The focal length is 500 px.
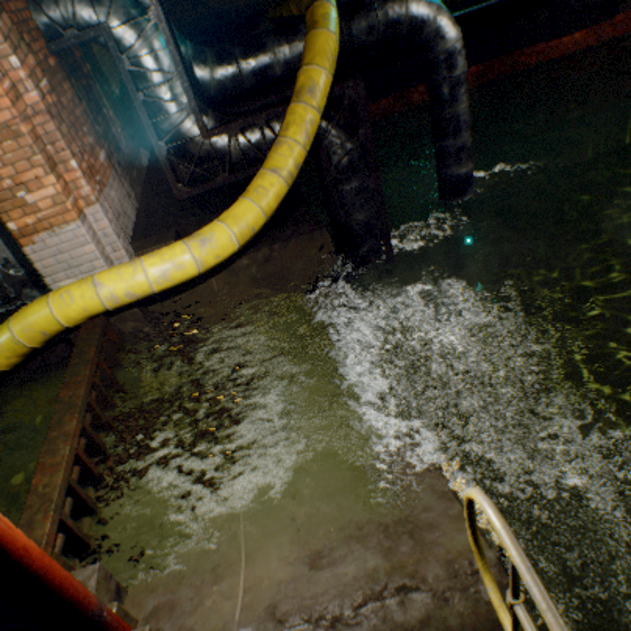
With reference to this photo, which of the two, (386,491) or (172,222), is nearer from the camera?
(386,491)

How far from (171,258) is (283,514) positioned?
2.86 meters

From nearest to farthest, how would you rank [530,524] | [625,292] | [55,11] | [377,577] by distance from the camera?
[377,577] < [55,11] < [530,524] < [625,292]

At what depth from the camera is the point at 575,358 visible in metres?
10.9

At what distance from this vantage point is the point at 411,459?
11.8 feet

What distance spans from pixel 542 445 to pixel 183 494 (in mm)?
7243

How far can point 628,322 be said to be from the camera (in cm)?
1131

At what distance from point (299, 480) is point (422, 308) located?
10.0m

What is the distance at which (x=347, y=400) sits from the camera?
4.73m

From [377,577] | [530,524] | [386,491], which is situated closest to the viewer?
[377,577]

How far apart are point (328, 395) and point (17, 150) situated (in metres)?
3.62

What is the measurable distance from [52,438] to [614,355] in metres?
10.7

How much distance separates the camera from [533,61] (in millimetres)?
13344

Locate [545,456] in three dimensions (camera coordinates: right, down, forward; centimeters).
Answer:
(401, 251, 887)

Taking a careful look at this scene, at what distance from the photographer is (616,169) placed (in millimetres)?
15054

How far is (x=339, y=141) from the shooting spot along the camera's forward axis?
22.5 ft

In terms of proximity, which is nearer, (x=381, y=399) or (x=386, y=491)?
(x=386, y=491)

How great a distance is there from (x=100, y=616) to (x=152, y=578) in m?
0.99

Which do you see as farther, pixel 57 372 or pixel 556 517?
pixel 556 517

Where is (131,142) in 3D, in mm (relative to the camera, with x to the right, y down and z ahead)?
(-2982, -2755, 8046)

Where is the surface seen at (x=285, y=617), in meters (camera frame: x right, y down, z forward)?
(-0.17, 1.62, 2.60)

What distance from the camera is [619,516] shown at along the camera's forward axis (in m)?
7.75

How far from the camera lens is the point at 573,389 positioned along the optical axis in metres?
10.1
